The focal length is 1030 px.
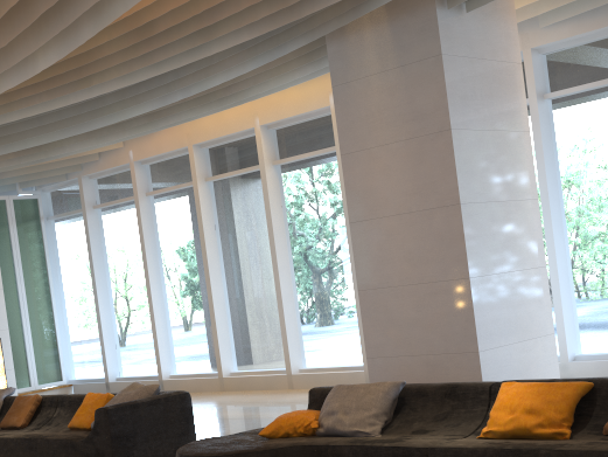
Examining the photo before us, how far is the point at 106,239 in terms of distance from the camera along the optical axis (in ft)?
54.5

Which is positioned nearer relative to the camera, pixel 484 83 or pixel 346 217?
pixel 484 83

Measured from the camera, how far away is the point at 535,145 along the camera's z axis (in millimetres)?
10934

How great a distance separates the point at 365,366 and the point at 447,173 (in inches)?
178

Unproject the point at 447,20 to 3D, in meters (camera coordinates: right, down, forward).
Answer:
(1.21, -1.74, 8.85)

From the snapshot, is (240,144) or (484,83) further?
(240,144)

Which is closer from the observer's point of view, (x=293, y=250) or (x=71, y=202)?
(x=293, y=250)

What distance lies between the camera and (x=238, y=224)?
1447 centimetres

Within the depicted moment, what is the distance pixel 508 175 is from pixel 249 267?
582 cm

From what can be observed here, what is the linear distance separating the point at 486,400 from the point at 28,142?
8288mm

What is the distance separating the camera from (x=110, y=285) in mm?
16625

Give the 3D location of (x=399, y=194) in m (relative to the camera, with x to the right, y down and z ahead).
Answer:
(0.84, -0.29, 9.11)

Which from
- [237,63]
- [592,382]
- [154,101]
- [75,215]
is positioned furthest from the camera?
[75,215]

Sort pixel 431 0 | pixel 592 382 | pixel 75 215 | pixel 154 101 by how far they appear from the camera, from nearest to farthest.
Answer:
1. pixel 592 382
2. pixel 431 0
3. pixel 154 101
4. pixel 75 215

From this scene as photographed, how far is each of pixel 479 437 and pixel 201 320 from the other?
926cm

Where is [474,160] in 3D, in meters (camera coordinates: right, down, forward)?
(1.46, -0.57, 8.89)

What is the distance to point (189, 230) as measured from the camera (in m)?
15.2

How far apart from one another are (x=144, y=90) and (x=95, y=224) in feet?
18.5

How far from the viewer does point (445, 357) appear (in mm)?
8848

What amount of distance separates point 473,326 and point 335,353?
4.88 m

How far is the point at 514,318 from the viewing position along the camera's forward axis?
9.05 meters

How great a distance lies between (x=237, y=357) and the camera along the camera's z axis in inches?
576

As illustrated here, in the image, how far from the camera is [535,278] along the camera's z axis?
9.37 m
